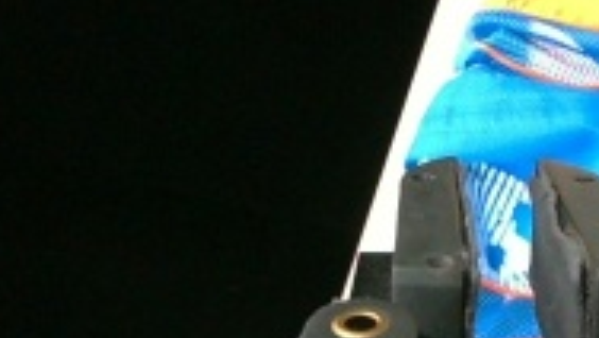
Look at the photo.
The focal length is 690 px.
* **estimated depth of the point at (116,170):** 112.1 cm
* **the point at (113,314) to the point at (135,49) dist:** 42.6 cm
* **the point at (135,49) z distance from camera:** 107.9 cm
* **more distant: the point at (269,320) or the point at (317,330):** the point at (269,320)
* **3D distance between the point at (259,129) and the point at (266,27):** 16.6 cm
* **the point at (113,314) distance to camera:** 118.5 cm
